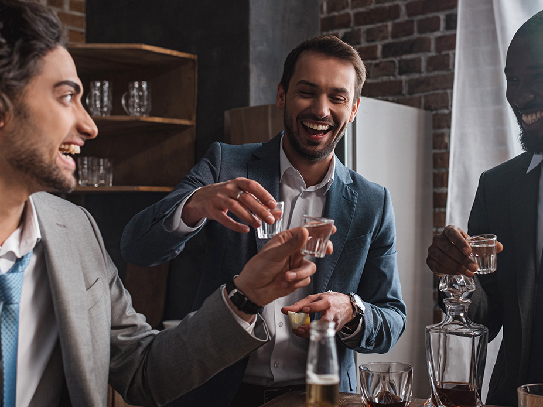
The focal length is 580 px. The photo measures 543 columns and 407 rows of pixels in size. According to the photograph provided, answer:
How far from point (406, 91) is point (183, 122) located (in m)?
1.27

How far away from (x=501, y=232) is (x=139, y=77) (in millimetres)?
2478

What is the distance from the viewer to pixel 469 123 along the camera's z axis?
2.96 meters

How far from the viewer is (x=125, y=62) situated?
3360 millimetres

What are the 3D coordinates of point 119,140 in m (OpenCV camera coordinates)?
(-0.95, -0.39, 3.64)

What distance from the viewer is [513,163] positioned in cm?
185

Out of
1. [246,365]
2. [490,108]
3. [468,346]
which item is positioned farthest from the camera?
[490,108]

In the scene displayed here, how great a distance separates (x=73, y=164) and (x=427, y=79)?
2398 mm

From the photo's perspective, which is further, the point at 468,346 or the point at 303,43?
the point at 303,43

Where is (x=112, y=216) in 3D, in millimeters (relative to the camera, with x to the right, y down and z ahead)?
(-1013, 86, 3710)

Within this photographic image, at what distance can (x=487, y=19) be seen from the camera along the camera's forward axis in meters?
2.91

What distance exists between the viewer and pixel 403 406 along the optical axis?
3.79 ft

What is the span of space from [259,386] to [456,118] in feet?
6.25

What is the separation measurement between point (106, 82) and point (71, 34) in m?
0.86

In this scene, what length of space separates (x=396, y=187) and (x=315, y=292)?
1452 mm

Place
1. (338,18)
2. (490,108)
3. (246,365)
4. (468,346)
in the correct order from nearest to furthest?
(468,346) < (246,365) < (490,108) < (338,18)

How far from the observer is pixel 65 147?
125 centimetres

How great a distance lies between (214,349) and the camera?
126 centimetres

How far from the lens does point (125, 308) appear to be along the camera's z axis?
1.41 metres

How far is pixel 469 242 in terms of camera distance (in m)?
1.32

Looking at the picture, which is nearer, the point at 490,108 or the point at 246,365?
the point at 246,365

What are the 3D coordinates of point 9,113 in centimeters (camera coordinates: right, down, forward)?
(-52, -18, 116)

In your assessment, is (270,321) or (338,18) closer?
(270,321)
